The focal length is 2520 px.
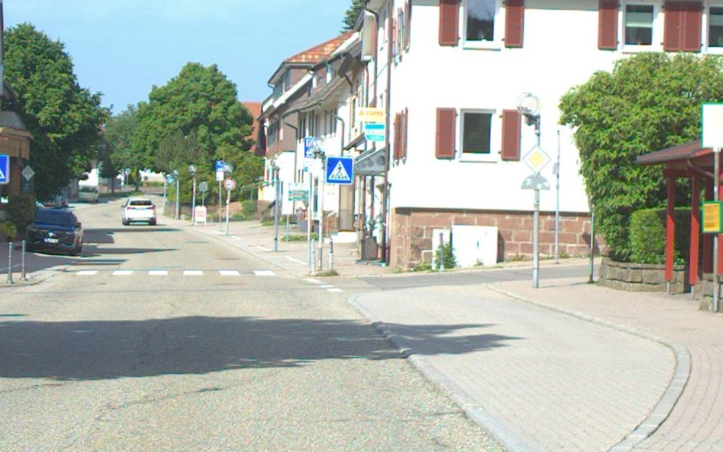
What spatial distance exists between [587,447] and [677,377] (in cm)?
874

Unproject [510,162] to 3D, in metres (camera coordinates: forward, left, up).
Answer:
(64.36, -3.78, 1.59)

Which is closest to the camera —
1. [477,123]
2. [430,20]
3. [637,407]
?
[637,407]

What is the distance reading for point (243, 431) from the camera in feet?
61.7

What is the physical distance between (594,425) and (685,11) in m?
45.6

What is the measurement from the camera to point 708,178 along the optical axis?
46.1m

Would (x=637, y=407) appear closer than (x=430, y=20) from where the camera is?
Yes

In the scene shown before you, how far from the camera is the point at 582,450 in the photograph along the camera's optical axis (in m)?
17.6

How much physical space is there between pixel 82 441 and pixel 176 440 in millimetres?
712

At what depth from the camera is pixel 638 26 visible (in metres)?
64.2

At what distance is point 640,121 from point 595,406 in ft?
89.9

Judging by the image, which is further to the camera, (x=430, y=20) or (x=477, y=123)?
(x=430, y=20)

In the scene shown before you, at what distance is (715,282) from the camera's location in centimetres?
4707

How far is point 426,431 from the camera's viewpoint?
1912 centimetres

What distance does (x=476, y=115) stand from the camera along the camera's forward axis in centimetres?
6411

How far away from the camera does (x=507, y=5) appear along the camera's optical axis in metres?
64.3

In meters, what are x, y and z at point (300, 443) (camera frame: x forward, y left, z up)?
(17.69, 0.43, -1.52)

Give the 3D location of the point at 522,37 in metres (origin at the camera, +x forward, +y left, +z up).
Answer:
(64.35, -4.10, 4.77)

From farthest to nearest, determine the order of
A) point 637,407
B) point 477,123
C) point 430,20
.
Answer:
1. point 430,20
2. point 477,123
3. point 637,407

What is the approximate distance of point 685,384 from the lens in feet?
82.5

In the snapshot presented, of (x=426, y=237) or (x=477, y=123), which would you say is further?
(x=426, y=237)

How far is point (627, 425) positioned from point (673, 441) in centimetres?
178

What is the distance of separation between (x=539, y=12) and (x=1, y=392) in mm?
42502
